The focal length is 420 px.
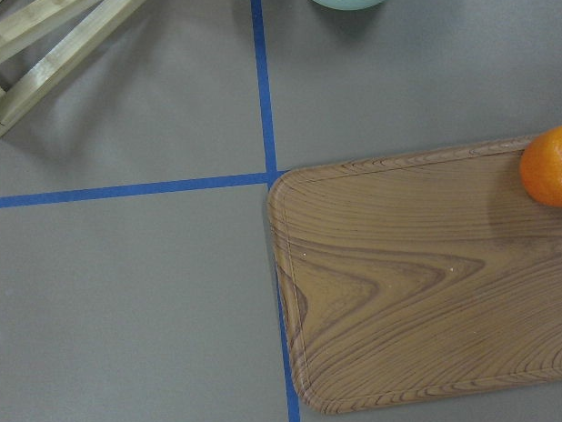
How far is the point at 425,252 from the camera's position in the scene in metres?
0.38

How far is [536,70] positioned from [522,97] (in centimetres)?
3.0

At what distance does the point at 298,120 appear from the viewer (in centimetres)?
40.0

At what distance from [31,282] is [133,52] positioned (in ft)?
0.78

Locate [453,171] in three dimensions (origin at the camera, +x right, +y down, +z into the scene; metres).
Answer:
(0.156, -0.036, 0.384)

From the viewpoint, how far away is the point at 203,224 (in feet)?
1.29

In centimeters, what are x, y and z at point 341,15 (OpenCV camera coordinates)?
(5.8, -18.9, 40.8)

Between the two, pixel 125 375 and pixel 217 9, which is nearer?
pixel 125 375

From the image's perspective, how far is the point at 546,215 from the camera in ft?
1.25

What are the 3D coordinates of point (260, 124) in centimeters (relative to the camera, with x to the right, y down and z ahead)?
(-1.9, -8.2, 40.1)

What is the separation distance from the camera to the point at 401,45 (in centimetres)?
40.5

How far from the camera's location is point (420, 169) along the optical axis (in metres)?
0.38

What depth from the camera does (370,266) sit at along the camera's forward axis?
37.9cm

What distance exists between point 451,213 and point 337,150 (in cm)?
11.7

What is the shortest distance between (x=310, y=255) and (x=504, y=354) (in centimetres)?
19.2

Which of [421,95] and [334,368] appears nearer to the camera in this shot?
[334,368]

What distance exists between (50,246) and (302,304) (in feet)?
0.79

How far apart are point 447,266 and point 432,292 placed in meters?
0.03

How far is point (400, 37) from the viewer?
1.330 feet

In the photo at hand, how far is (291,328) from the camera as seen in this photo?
37.6cm

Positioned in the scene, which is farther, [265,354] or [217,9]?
[217,9]
